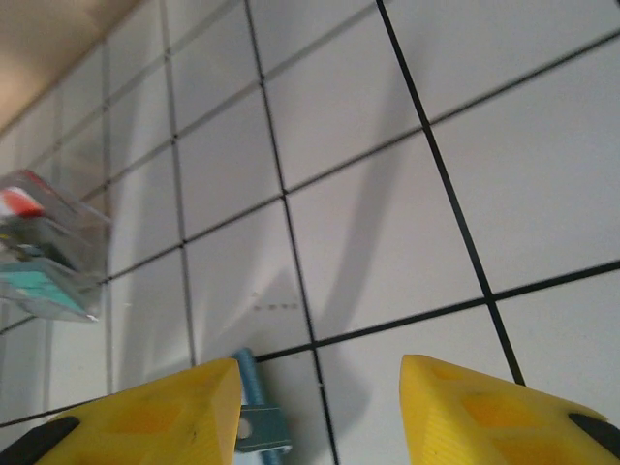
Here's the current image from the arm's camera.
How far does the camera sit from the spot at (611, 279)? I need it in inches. Approximately 6 inches
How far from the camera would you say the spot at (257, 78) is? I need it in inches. Approximately 12 inches
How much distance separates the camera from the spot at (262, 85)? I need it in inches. Approximately 11 inches
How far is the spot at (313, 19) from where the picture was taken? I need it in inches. Approximately 11 inches
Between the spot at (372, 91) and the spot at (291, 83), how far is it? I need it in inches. Approximately 3 inches
